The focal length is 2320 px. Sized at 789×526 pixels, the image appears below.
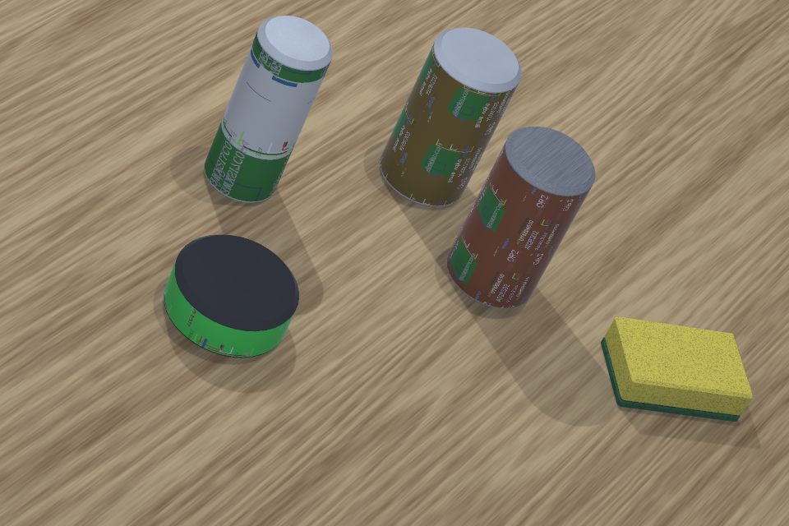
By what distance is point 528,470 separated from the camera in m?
1.534

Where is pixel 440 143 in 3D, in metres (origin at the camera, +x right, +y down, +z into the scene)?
(0.032, -0.084, 1.640)

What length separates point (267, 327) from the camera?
1496mm

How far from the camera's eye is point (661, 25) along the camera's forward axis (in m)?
1.955

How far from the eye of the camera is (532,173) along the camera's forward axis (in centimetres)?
155.4

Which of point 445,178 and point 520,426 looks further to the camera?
point 445,178

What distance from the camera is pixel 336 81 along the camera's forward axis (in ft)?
5.745

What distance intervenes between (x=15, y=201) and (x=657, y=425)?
465mm

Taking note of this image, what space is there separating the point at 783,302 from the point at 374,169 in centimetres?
32.8

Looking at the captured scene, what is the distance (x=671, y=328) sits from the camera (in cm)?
164.0

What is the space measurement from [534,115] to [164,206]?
35.2 centimetres

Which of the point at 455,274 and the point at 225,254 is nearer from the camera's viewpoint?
the point at 225,254

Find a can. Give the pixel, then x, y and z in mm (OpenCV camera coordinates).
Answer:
(520, 217), at (85, -31, 1571)

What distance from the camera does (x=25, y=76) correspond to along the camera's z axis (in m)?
1.634

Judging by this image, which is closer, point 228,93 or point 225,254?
point 225,254

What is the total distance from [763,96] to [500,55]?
0.379 metres

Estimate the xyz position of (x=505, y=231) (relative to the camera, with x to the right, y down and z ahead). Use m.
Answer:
(0.075, -0.022, 1.583)

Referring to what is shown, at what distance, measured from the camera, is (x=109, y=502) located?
1.393m
